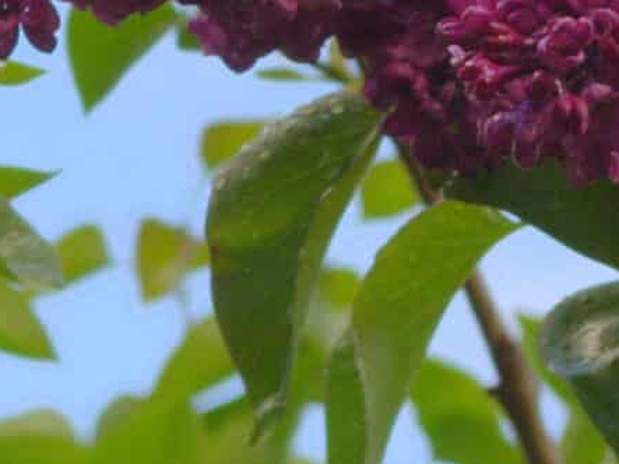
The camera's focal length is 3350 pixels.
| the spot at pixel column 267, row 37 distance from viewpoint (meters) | 0.588 |
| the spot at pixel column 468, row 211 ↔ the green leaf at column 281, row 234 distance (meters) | 0.035 |
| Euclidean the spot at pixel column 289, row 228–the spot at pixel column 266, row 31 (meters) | 0.049 |
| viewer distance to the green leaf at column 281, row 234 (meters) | 0.616 |
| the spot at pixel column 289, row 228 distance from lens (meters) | 0.616 |
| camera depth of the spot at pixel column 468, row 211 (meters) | 0.622 |
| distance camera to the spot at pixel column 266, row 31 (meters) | 0.586 |
